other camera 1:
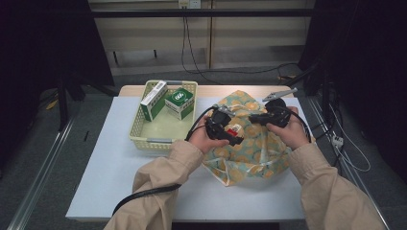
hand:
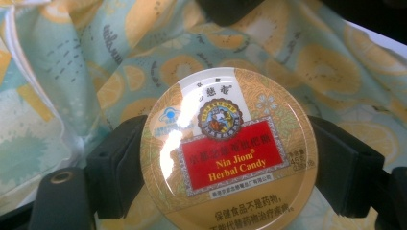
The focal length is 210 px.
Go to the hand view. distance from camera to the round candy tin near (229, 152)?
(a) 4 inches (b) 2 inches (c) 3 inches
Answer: (c) 3 inches
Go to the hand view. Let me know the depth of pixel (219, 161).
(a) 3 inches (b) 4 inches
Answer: (a) 3 inches
